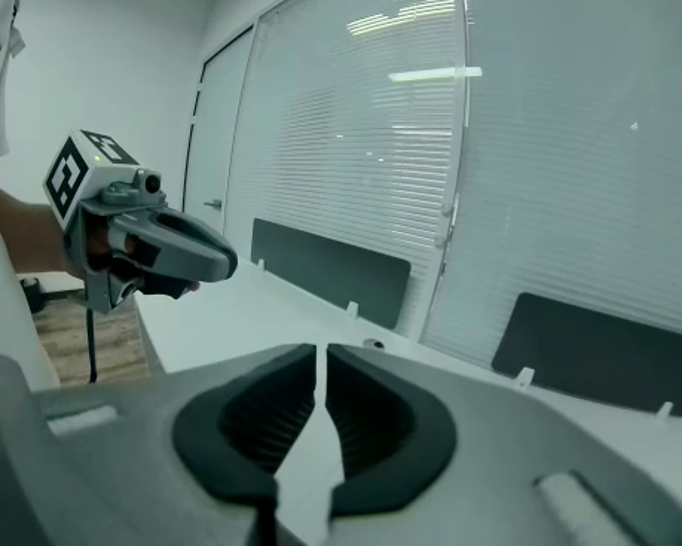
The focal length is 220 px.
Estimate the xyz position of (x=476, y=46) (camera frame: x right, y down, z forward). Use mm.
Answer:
(432, -649, 415)

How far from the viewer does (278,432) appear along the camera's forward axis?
0.090 meters

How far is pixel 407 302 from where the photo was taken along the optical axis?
2.320 ft

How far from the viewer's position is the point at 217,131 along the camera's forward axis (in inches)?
47.34

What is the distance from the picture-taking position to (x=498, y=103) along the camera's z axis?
444mm

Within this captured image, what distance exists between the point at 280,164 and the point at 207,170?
85.2 cm

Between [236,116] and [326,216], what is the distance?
0.911 meters

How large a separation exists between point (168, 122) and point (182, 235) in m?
2.257

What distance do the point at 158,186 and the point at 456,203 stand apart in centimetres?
65.9

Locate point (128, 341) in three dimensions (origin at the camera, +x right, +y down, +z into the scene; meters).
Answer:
(-1.492, 0.561, 1.222)

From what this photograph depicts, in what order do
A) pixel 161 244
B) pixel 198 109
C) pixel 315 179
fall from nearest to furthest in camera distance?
pixel 161 244
pixel 315 179
pixel 198 109

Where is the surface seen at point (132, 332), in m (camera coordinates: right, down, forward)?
(-1.539, 0.519, 1.309)

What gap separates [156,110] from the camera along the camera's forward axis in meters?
1.265

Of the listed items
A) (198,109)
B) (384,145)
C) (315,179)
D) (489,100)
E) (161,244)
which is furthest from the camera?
(198,109)

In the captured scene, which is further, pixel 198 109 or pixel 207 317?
pixel 198 109

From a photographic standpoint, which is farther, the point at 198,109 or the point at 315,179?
the point at 198,109

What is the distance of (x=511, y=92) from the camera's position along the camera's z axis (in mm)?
414

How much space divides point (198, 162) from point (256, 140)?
33.21 inches

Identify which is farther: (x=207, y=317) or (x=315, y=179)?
(x=315, y=179)

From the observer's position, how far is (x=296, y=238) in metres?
0.898

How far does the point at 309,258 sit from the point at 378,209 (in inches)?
13.08

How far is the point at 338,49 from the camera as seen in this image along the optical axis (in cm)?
64.0

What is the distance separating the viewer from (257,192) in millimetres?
1031
